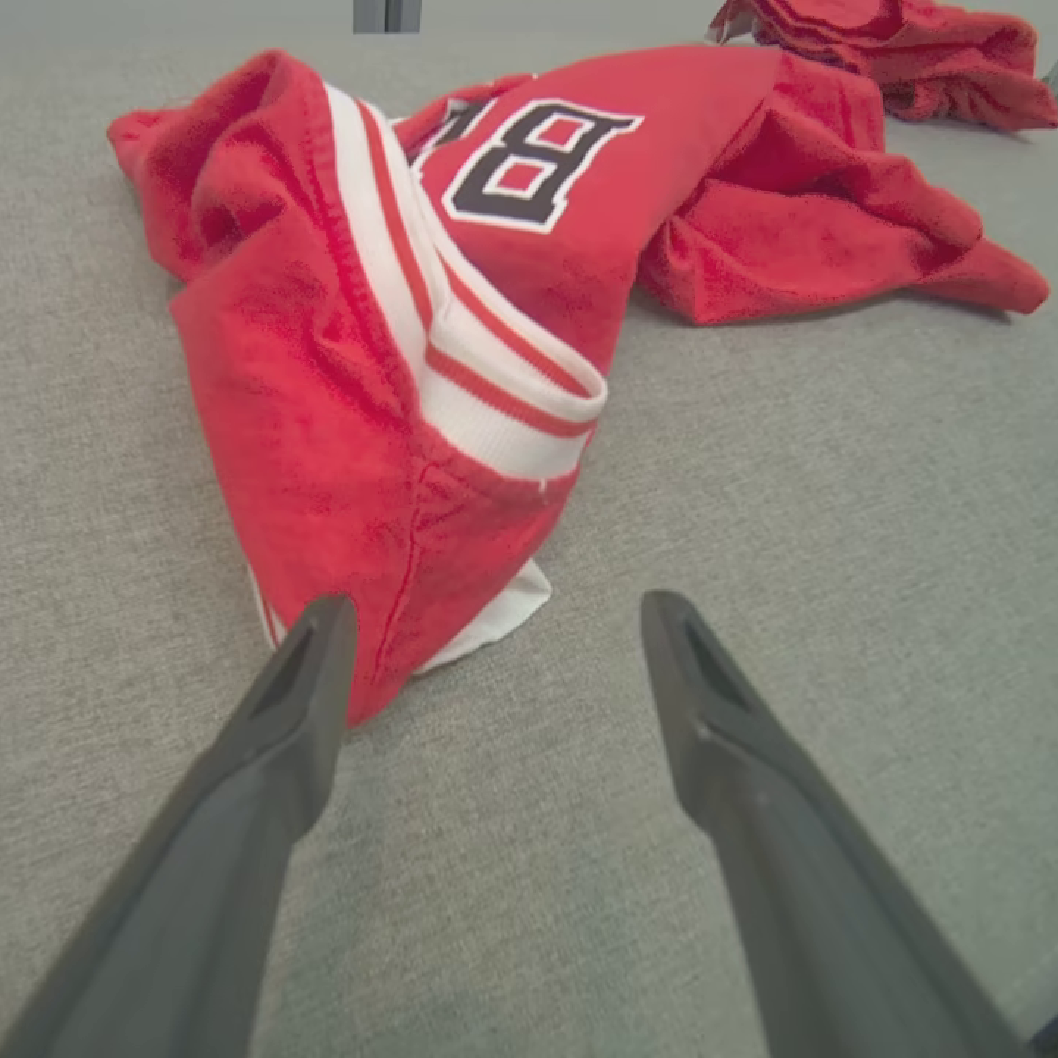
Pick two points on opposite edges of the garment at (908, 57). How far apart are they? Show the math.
Physical span ~ 18.3 cm
Edge pixels: (713, 36), (1033, 72)
Span in the image = sqrt((1033 - 713)**2 + (72 - 36)**2) = 322 px
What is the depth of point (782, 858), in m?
0.064
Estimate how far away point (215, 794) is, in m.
0.071
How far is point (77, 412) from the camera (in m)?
0.180
